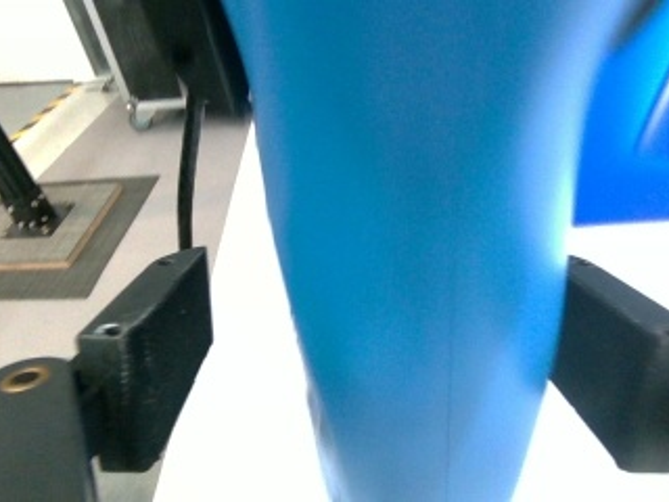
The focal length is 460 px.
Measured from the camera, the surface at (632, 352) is 0.066 m away.
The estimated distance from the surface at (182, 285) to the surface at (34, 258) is 1.520 m.
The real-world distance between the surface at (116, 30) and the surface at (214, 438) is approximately 1.870 m.
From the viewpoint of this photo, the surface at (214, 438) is 0.193 m away.
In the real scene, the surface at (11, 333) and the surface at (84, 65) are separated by 1.771 m, point to point.
